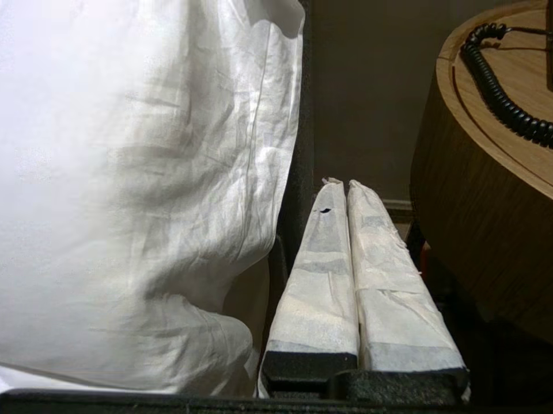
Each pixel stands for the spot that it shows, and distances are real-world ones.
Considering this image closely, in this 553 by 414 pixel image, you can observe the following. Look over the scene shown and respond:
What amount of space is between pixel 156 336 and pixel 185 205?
0.267ft

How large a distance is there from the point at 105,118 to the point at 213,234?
0.307ft

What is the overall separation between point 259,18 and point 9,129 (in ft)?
0.65

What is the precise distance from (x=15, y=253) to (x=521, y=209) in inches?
12.62

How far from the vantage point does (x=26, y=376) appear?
0.692 feet

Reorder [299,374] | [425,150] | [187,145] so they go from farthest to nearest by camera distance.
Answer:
[425,150] → [187,145] → [299,374]

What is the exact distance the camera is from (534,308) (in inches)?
12.00

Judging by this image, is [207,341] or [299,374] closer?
[299,374]

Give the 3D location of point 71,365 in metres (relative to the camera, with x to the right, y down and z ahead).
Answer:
(-0.105, 0.082, 0.202)

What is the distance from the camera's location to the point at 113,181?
0.21 m

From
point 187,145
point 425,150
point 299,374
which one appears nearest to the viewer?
point 299,374

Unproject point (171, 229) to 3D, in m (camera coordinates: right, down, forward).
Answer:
(-0.061, 0.014, 0.230)

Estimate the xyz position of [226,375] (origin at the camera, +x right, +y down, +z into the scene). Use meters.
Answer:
(-0.035, 0.122, 0.272)

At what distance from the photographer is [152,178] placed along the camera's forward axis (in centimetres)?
22.7

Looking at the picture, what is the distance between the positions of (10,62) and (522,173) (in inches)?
13.47

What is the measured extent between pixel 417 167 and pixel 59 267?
1.149 ft

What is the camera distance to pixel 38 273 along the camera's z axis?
196 millimetres

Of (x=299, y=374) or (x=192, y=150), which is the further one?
(x=192, y=150)

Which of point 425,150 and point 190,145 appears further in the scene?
point 425,150

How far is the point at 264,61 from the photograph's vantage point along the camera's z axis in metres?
0.32

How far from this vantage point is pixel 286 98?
32.5cm

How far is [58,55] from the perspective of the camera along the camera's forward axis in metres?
0.24

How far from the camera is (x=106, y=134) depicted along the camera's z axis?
22.1 cm
